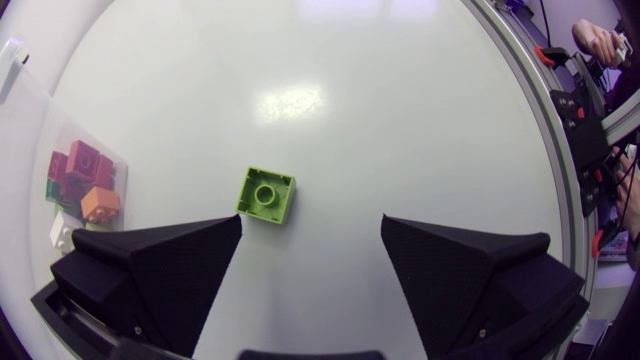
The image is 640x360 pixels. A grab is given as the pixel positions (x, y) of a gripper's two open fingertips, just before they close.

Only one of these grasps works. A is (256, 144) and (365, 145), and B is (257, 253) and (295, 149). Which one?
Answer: B

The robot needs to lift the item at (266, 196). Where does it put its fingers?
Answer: [[234, 189], [307, 207]]

